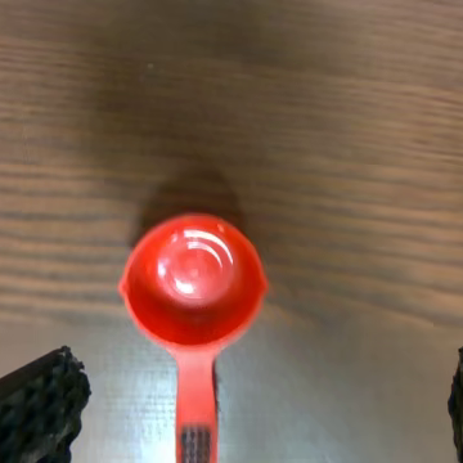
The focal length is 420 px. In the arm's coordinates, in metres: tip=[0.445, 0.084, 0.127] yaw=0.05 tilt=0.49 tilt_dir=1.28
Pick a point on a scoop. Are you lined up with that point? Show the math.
Scoop: pixel (193, 283)
Going straight down, the gripper lands at: (228, 299)
Offset right in the image ≈ -0.018 m
Offset up in the image ≈ 0.008 m
Image right, in the arm's axes = (cos(yaw), sin(yaw)) = (cos(0.05), sin(0.05)) = (0.999, 0.050)
Image up, in the arm's axes = (-sin(yaw), cos(yaw)) = (-0.050, 0.999)
Move = offset right × image right + offset up × image up = -0.018 × (0.999, 0.050) + 0.008 × (-0.050, 0.999) = (-0.018, 0.007) m
Target = tip + move = (0.445, 0.084) + (-0.018, 0.007) = (0.427, 0.091) m
Distance to move = √((-0.018)² + 0.007²) = 0.019 m
Lined up (within 0.02 m)? 0.019 < 0.02, so yes
